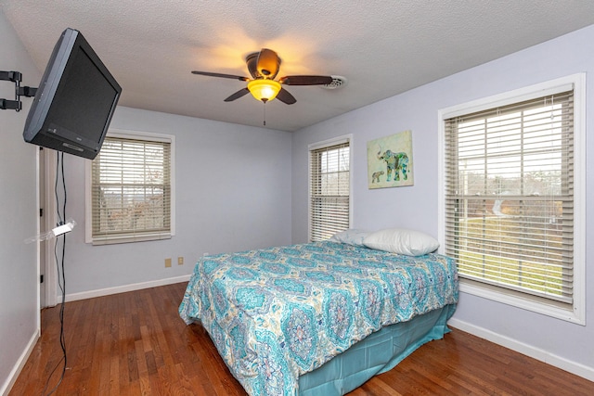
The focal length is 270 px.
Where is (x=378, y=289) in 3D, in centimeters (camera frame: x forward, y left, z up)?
(191, -57, -64)

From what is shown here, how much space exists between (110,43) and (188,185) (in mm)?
2182

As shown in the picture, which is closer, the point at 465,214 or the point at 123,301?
the point at 465,214

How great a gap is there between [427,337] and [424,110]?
2.20 m

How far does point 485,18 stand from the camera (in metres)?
1.81

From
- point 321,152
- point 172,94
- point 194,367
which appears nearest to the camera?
point 194,367

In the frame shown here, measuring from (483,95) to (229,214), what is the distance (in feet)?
11.7

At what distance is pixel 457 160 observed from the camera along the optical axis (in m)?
2.69

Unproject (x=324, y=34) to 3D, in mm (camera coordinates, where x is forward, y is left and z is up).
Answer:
(1993, -199, 1187)

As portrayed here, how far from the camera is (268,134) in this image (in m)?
4.81

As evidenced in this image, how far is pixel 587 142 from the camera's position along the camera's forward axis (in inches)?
74.5

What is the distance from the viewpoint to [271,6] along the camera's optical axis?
1693mm

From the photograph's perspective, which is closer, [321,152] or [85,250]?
[85,250]

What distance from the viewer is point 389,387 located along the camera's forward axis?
1.85 m

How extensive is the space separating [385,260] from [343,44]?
185 centimetres

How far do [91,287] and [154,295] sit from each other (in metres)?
0.77

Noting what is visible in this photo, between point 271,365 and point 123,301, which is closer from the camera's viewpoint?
point 271,365

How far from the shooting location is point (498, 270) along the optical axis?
7.84 ft

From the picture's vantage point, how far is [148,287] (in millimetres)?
3756

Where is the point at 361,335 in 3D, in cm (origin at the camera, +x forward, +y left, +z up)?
(177, -42, -88)

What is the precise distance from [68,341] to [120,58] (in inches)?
98.5

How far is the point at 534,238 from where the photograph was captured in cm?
219

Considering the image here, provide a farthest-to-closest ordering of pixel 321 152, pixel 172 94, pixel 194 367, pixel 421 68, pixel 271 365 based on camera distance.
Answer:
pixel 321 152, pixel 172 94, pixel 421 68, pixel 194 367, pixel 271 365
